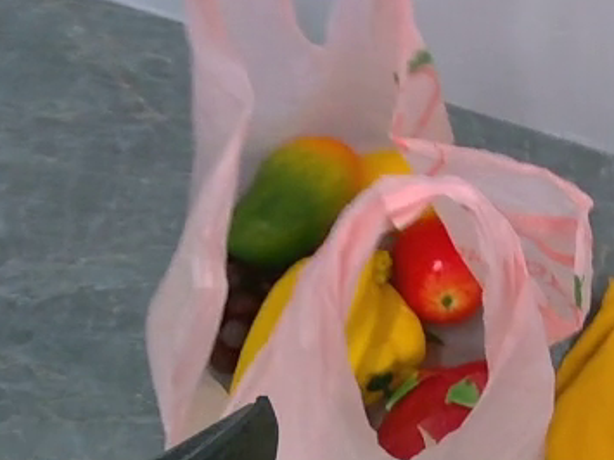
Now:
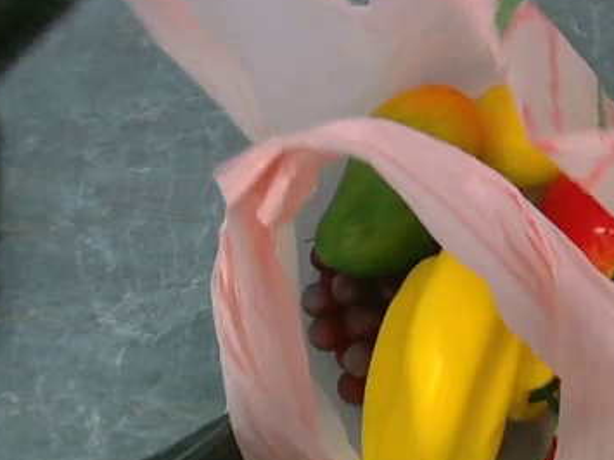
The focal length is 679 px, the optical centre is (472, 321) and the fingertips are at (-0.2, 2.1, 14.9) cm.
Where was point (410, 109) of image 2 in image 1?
[309, 149]
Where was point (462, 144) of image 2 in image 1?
[343, 187]
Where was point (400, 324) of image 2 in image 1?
[277, 304]
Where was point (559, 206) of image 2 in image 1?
[412, 243]
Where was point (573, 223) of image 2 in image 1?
[419, 257]
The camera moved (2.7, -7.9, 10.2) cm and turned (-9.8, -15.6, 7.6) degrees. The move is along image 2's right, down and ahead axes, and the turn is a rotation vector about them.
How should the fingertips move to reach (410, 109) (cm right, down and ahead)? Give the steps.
Same point in image 1: (309, 149)
Lens distortion: small
Corrected for the turn = (309, 149) rotated by (9.8, 15.6, -7.6) degrees = (463, 38)
Disparity in y = 38 - 109 = -71 px
Pixels from centre = 38 - 321 = -283 px
Depth = (focal length * move down - pixels from centre * move ahead) / disparity = (679 * (-7.9) - (-283) * 10.2) / (-71) = (-5364.1 - (-2886.6)) / (-71) = -2477.5 / (-71) = 34.9 cm
Right of the camera = (x - centre x) * depth / focal length = (410 - 472) * 34.9 / 679 = -3.2 cm
Down from the camera = (y - centre y) * depth / focal length = (109 - 321) * 34.9 / 679 = -10.9 cm
From the fingertips = (right, down, depth) - fingertips = (-3.2, -10.9, 34.9) - (-0.2, 2.1, 14.9) = (-3.0, -13.0, 20.0) cm
Would the fingertips close on that exact spot? no
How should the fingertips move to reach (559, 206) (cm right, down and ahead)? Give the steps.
Same point in image 1: (412, 243)
Lens distortion: small
Corrected for the turn = (412, 243) rotated by (9.8, 15.6, -7.6) degrees = (581, 116)
Disparity in y = 116 - 206 = -90 px
Pixels from centre = 116 - 321 = -205 px
Depth = (focal length * move down - pixels from centre * move ahead) / disparity = (679 * (-7.9) - (-205) * 10.2) / (-90) = (-5364.1 - (-2091)) / (-90) = -3273.1 / (-90) = 36.4 cm
Right of the camera = (x - centre x) * depth / focal length = (559 - 472) * 36.4 / 679 = 4.7 cm
Down from the camera = (y - centre y) * depth / focal length = (206 - 321) * 36.4 / 679 = -6.2 cm
From the fingertips = (right, down, depth) - fingertips = (4.7, -6.2, 36.4) - (-0.2, 2.1, 14.9) = (4.9, -8.3, 21.5) cm
Would the fingertips close on that exact spot? no
